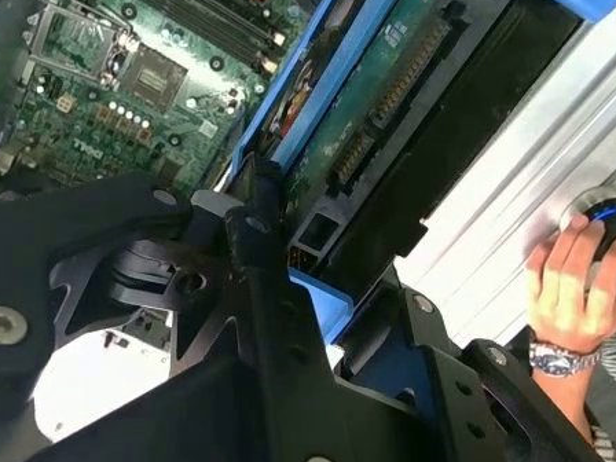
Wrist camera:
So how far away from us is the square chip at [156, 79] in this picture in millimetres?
436
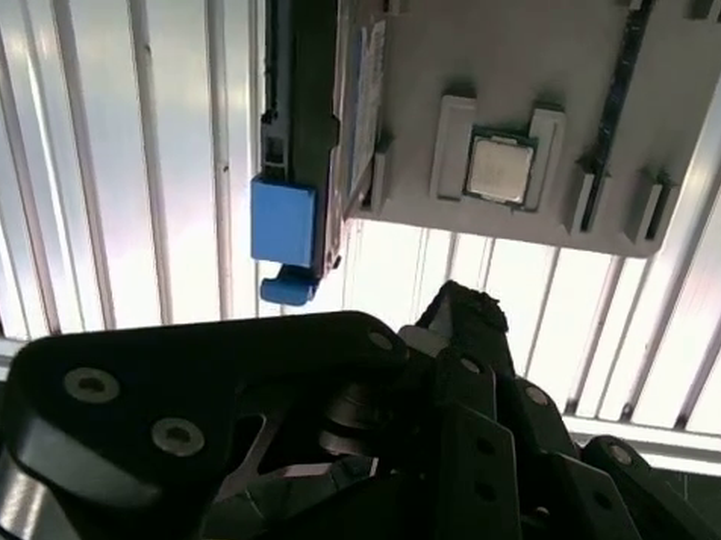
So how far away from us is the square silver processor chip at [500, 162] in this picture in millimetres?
320
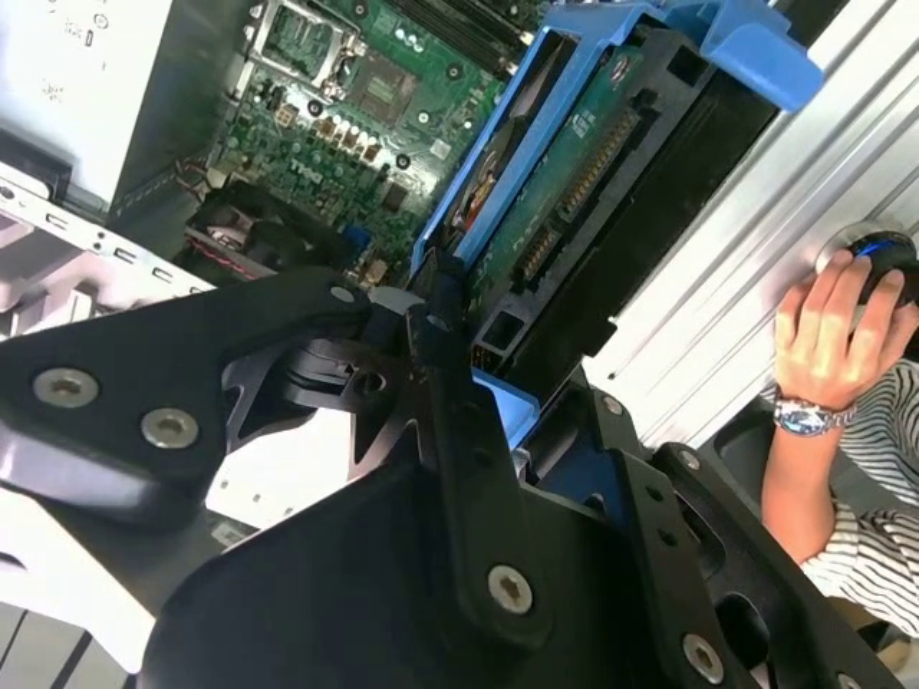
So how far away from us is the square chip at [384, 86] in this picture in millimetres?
412
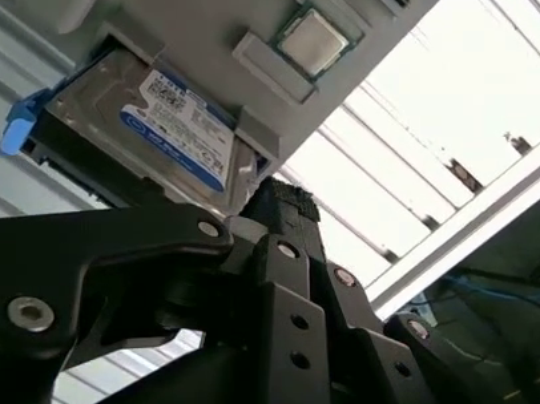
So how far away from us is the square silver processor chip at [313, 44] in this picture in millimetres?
313
